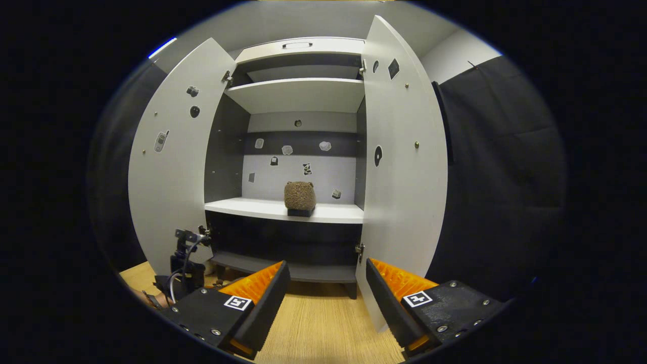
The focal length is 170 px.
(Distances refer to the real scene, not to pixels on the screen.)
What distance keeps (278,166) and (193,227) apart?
43.0 centimetres

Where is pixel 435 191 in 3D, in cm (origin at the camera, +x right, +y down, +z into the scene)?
(10.9, 0.6, 13.0)

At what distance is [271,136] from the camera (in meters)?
0.640

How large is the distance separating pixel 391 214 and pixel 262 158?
0.586 meters

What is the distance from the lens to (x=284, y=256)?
0.489 meters

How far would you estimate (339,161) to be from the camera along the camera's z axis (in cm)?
63.7

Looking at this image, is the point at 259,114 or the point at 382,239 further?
the point at 259,114

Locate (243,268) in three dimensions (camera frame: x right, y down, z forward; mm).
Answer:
(-240, 278, 379)

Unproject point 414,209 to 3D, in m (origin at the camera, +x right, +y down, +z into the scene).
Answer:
(0.106, 0.031, 0.167)

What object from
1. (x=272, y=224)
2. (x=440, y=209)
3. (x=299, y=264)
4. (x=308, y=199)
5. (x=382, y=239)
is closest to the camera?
(x=440, y=209)

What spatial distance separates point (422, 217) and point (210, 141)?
56.2 cm

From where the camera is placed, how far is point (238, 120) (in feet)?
1.770

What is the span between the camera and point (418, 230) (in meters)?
0.153

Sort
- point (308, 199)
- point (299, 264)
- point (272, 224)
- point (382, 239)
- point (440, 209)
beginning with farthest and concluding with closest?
point (272, 224) > point (299, 264) > point (308, 199) > point (382, 239) > point (440, 209)

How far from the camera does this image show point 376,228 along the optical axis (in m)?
0.283

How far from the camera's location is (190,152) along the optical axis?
30.8 cm

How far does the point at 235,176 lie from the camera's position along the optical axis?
58.9 centimetres

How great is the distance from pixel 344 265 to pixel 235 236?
44.8 cm

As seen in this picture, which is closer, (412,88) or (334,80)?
(412,88)

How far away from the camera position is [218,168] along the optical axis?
0.463 metres

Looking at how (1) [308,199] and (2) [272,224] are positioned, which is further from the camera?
(2) [272,224]

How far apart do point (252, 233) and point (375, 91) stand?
725 mm

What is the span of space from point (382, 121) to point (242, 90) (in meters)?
0.476
